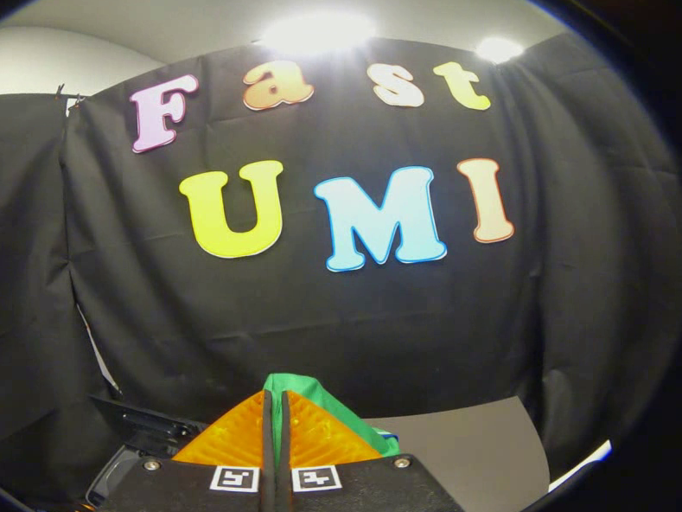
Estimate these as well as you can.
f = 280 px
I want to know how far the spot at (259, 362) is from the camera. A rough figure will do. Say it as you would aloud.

thirty-three inches

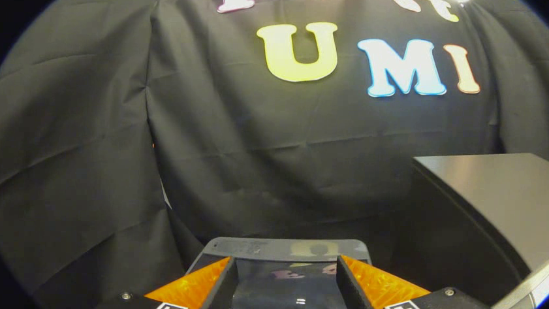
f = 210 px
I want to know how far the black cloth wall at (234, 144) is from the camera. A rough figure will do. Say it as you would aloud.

thirty-two inches

